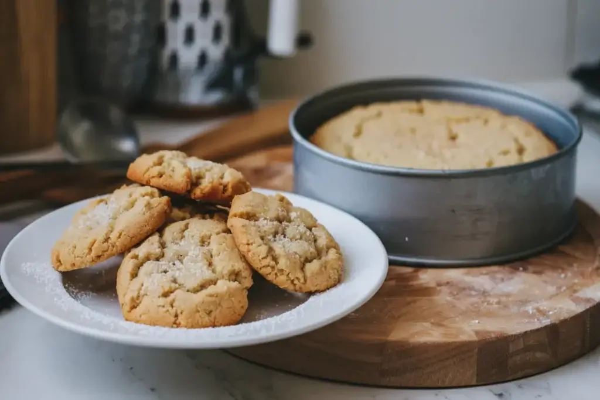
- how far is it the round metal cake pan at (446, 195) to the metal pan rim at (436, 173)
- Roughly 0.019 meters.
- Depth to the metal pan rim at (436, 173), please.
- Roughly 0.780 meters.
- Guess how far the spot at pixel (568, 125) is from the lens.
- Roughly 0.890 meters.
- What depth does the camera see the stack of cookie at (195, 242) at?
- Roughly 0.728 meters.
